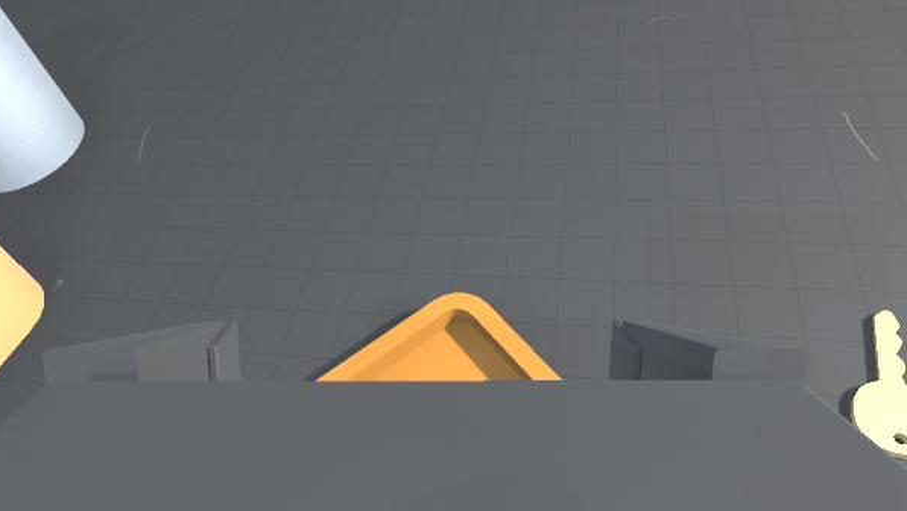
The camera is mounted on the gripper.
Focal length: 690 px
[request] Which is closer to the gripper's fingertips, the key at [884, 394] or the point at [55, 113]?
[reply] the key at [884, 394]
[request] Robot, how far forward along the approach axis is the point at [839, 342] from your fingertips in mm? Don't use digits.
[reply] sixty-seven millimetres
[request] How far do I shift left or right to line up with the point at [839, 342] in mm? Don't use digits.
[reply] right by one hundred fifty millimetres
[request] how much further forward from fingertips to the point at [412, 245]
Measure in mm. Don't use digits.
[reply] one hundred thirty-eight millimetres
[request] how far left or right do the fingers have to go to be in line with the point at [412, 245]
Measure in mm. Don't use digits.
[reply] left by five millimetres
